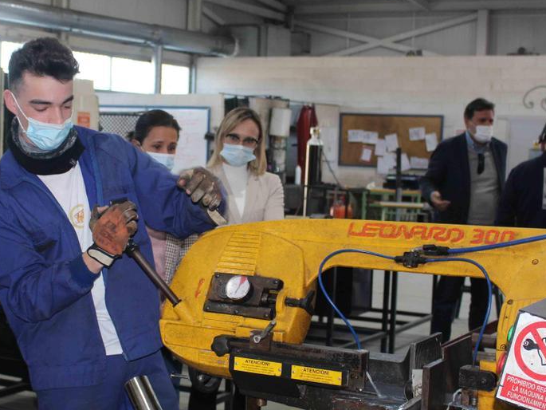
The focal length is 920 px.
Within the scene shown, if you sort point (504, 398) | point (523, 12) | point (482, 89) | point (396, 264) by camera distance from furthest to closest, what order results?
point (523, 12), point (482, 89), point (396, 264), point (504, 398)

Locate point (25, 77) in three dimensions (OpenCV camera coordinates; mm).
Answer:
(-506, -261, 1865)

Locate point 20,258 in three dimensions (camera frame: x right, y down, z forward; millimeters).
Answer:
(-496, 106, 1780)

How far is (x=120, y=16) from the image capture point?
1349 cm

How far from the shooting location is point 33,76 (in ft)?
6.11

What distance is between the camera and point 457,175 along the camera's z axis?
4.49 metres

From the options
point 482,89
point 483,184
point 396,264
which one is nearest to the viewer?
point 396,264

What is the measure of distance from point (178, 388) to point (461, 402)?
2.40 meters

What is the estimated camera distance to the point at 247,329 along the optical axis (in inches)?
67.2

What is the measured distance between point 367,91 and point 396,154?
150cm

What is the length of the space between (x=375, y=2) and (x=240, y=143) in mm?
13293

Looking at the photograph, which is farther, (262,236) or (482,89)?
(482,89)

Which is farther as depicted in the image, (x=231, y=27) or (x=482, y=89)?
(x=231, y=27)

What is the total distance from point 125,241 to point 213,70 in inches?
521

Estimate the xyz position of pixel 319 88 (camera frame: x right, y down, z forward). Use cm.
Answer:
(67, -169, 1361)

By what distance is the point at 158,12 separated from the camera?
14.2 m

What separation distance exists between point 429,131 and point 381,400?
11.6 metres

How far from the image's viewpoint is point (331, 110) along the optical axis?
13148 millimetres

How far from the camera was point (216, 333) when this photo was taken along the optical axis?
174 cm

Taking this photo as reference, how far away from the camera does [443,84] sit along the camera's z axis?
12.7m

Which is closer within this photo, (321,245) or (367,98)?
(321,245)

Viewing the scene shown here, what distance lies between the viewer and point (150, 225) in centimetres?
212

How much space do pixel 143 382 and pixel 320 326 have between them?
362 cm
